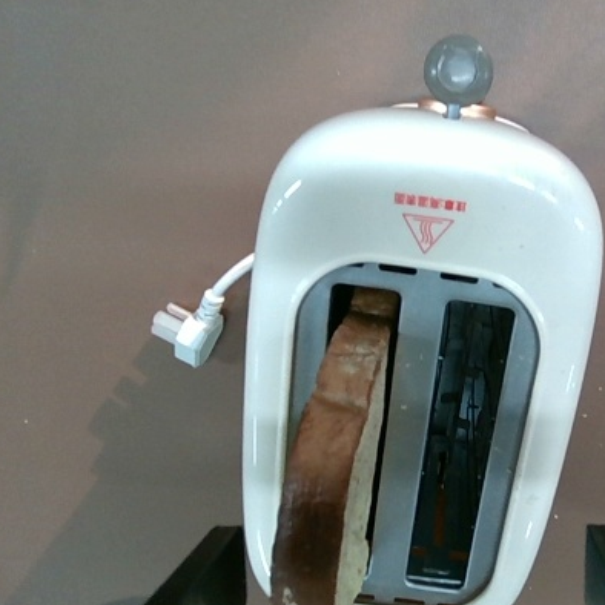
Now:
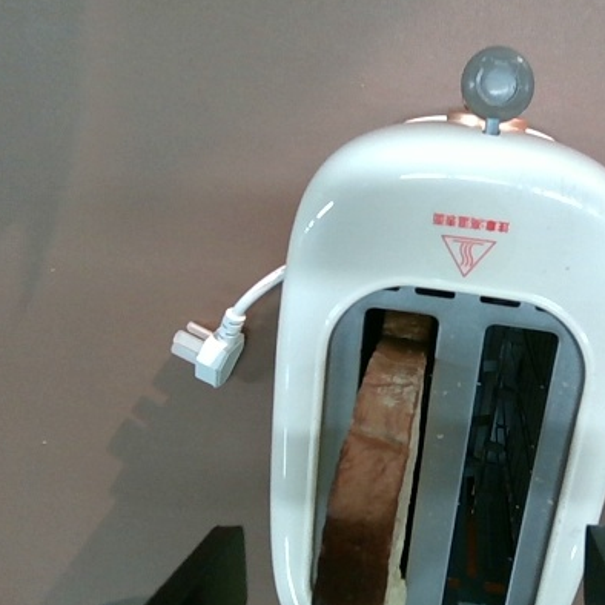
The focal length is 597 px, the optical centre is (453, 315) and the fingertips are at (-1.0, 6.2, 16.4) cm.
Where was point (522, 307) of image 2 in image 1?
[480, 284]
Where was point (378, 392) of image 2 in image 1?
[340, 360]
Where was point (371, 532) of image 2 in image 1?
[328, 486]
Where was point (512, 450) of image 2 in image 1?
[481, 428]
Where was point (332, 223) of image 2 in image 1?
[299, 202]
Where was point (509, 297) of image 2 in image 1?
[467, 273]
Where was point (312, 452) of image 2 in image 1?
[281, 421]
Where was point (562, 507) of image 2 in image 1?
[519, 475]
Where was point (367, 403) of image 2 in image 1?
[329, 369]
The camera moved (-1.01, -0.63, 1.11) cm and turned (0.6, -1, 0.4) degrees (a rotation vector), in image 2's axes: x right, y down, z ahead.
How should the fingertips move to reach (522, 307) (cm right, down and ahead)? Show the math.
Match in image 1: (480, 284)
Lens distortion: small
With the camera's turn undone = (480, 284) rotated by (-0.6, 1, -0.4) degrees = (490, 290)
Disparity in x = 490 - 522 = -32 px
Pixels from centre = 490 - 453 = 37 px
Depth = (focal length * move right - pixels from centre * move ahead) / disparity = (597 * (-1.01) - 37 * 1.11) / (-32) = (-602.97 - 41.07) / (-32) = -644.04 / (-32) = 20.1 cm
Right of the camera = (x - centre x) * depth / focal length = (522 - 453) * 20.1 / 597 = 2.3 cm
Down from the camera = (y - centre y) * depth / focal length = (307 - 315) * 20.1 / 597 = -0.3 cm
From the fingertips = (right, down, depth) - fingertips = (2.3, -0.3, 20.1) - (-1.0, 6.2, 16.4) = (3.3, -6.5, 3.7) cm
Would the fingertips close on that exact spot? no
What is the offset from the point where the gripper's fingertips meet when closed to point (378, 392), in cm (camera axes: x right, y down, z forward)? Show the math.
Match in image 1: (340, 360)
Lens distortion: small
With the camera's turn undone = (340, 360) rotated by (-0.6, 1, -0.4) degrees = (351, 367)
Disparity in x = 351 - 378 = -27 px
Pixels from centre = 351 - 453 = -102 px
Depth = (focal length * move right - pixels from centre * move ahead) / disparity = (597 * (-1.01) - (-102) * 1.11) / (-27) = (-602.97 - (-113.22)) / (-27) = -489.75 / (-27) = 18.1 cm
Right of the camera = (x - centre x) * depth / focal length = (378 - 453) * 18.1 / 597 = -2.3 cm
Down from the camera = (y - centre y) * depth / focal length = (392 - 315) * 18.1 / 597 = 2.3 cm
From the fingertips = (right, down, depth) - fingertips = (-2.3, 2.3, 18.1) - (-1.0, 6.2, 16.4) = (-1.3, -3.9, 1.7) cm
Would the fingertips close on that exact spot? no
